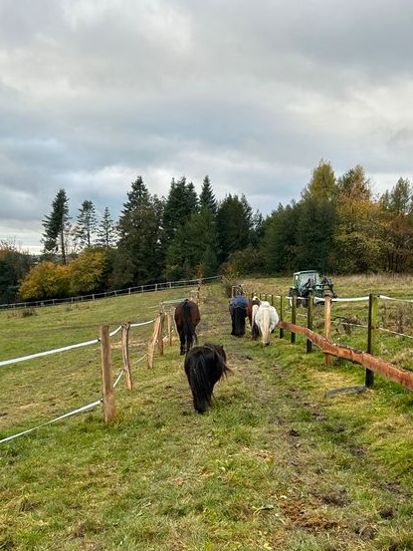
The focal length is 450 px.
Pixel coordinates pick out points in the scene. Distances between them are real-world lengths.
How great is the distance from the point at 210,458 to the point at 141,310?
22378 millimetres

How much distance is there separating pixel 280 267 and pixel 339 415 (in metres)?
37.3

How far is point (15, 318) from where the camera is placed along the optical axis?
3168 centimetres

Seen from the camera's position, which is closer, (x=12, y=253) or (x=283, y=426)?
(x=283, y=426)

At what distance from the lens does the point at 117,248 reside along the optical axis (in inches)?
2048

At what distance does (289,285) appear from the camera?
31.6 metres

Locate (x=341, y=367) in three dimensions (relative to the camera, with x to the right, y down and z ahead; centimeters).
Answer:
(239, 164, 780)

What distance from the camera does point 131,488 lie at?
12.6 feet

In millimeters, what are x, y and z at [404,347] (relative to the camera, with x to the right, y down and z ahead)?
(3687, 1359, 8275)

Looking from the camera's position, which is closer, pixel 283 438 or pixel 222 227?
pixel 283 438

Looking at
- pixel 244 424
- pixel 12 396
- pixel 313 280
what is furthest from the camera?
pixel 313 280

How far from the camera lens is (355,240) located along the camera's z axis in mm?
41369

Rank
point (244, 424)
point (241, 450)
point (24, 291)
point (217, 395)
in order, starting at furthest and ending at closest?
point (24, 291)
point (217, 395)
point (244, 424)
point (241, 450)

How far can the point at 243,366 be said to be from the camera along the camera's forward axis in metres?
8.91

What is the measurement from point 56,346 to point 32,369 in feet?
11.1

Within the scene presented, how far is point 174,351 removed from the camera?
39.6 ft

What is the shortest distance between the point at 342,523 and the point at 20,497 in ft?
9.01

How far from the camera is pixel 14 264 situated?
5544 cm

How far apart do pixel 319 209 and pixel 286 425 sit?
126 feet

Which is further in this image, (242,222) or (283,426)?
(242,222)

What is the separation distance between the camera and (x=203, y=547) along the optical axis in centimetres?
276

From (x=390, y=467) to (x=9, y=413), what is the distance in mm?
6436

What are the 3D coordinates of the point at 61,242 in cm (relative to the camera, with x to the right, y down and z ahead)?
(-2156, -443, 6912)
